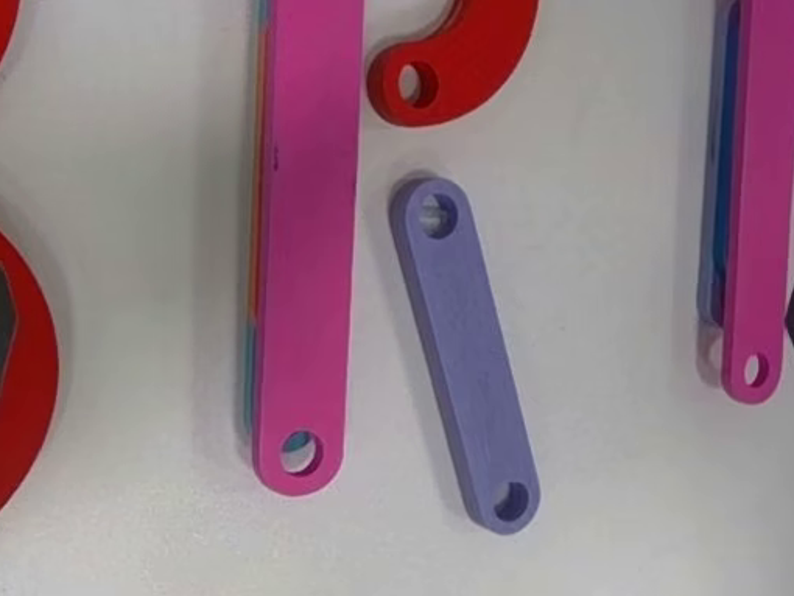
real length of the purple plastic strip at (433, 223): 86 mm
